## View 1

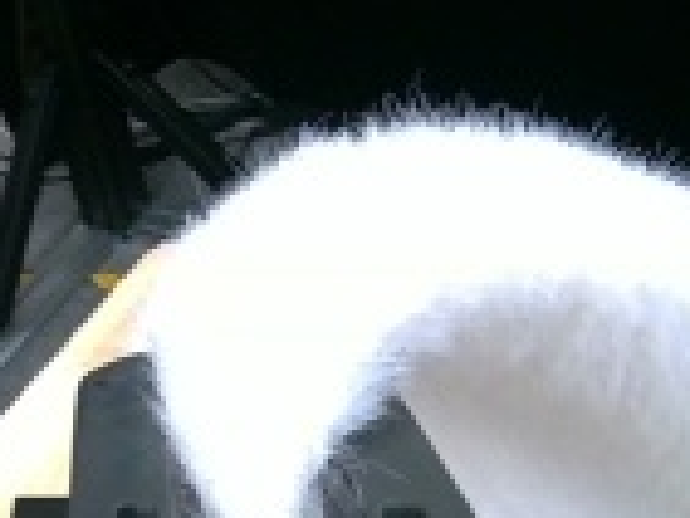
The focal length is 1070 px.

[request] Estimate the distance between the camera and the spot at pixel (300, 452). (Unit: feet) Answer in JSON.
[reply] {"answer_ft": 0.3}
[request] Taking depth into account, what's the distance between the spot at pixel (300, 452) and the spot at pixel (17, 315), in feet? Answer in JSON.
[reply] {"answer_ft": 4.7}
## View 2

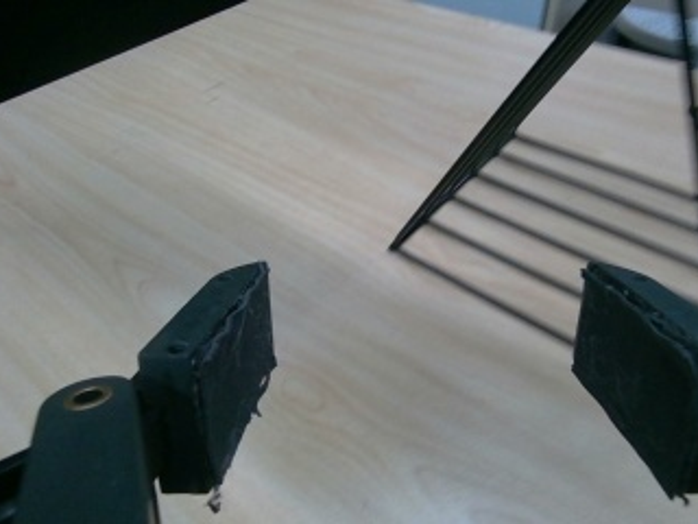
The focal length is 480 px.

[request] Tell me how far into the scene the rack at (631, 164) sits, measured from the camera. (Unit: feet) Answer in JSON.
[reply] {"answer_ft": 1.1}
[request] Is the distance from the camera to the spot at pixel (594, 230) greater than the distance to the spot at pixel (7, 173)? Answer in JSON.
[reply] {"answer": false}
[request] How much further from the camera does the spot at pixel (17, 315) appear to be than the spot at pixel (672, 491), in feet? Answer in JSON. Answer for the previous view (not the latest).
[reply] {"answer_ft": 4.1}
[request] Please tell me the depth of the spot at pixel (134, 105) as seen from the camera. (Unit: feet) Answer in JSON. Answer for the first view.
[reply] {"answer_ft": 4.7}
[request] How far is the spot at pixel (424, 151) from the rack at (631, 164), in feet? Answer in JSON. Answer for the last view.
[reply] {"answer_ft": 0.5}
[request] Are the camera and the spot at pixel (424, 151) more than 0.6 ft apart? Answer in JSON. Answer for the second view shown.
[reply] {"answer": true}
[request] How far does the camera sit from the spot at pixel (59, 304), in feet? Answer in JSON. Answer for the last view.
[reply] {"answer_ft": 1.0}
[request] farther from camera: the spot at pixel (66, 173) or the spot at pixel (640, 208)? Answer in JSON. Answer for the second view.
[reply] {"answer": "spot at pixel (66, 173)"}
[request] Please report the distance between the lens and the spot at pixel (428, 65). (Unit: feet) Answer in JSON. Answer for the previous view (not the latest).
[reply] {"answer_ft": 4.8}
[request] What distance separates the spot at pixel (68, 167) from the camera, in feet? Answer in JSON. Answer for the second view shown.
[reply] {"answer_ft": 1.3}
